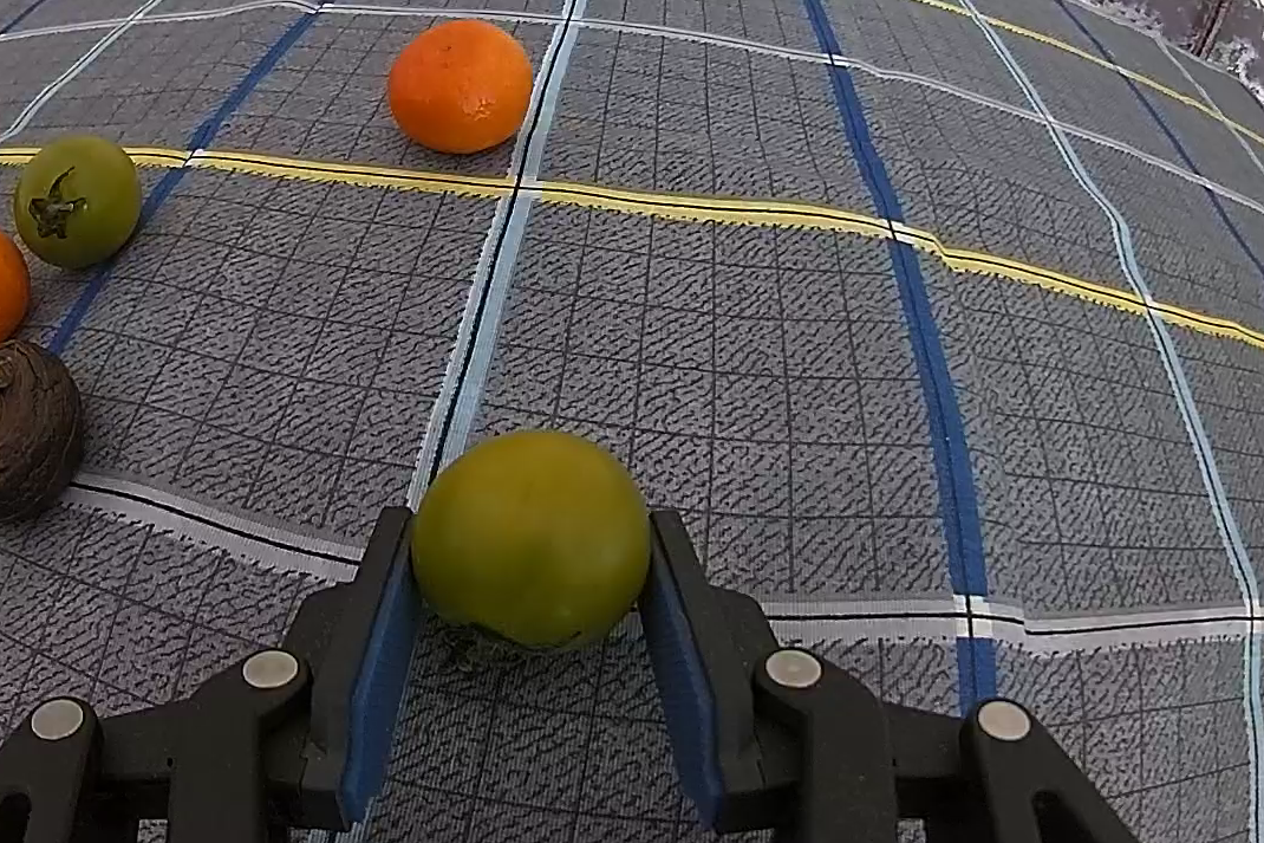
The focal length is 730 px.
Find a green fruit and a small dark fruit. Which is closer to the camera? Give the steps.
Green fruit: pixel (535, 527), depth ~ 9.8 cm
Small dark fruit: pixel (11, 421), depth ~ 11.9 cm
Compare the depths: 9.8 < 11.9
Closer: green fruit
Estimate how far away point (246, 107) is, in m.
0.222
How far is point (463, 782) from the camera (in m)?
0.101
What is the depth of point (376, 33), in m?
0.255
